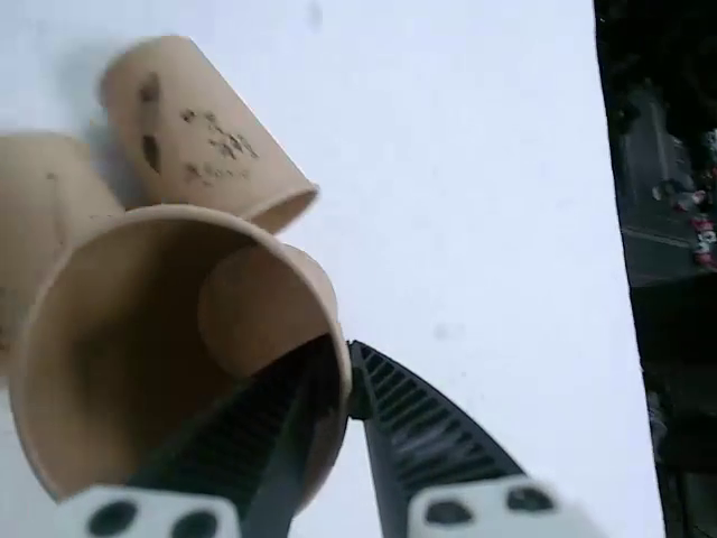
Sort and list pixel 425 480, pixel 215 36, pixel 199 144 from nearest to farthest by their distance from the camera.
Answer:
pixel 425 480, pixel 199 144, pixel 215 36

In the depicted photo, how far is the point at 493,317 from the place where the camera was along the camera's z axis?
36.3 centimetres

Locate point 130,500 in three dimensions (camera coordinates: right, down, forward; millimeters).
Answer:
(-35, 34, 74)

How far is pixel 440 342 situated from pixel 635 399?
0.22 metres

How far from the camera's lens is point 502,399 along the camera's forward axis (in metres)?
0.35

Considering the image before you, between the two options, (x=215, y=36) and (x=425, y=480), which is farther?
(x=215, y=36)

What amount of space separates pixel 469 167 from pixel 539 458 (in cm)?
21.7

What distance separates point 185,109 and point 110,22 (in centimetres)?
9.9

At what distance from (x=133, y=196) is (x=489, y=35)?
31.5 cm

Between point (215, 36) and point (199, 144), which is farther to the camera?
point (215, 36)

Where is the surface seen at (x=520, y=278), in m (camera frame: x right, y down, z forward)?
(0.113, 0.007, 0.385)

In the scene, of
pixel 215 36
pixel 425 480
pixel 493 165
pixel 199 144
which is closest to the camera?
pixel 425 480

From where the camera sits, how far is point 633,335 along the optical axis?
0.45 meters

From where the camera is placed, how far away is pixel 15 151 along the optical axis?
182 mm

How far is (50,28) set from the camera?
0.24 meters

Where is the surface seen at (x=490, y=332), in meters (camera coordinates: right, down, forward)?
(0.084, 0.045, 0.358)

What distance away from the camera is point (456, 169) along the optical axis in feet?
1.22

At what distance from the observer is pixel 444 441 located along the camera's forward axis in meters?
0.09

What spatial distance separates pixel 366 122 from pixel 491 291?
148 mm

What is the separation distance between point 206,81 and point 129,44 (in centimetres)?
8.0

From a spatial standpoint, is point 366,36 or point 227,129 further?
point 366,36

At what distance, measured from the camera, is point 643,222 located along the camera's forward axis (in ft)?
5.85

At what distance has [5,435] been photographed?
0.21 m
